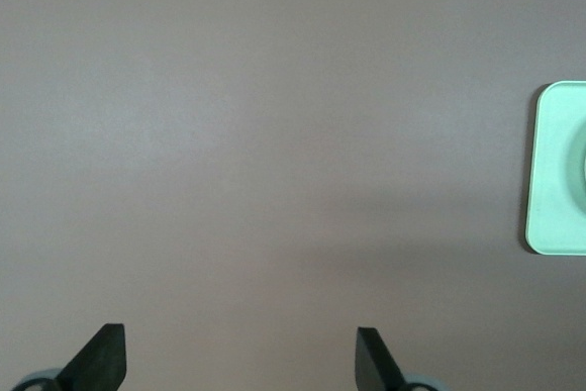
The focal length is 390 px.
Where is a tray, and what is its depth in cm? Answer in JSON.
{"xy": [557, 166], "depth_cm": 60.0}
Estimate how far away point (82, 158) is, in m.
0.611
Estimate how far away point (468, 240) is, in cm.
61.7
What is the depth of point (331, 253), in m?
0.621
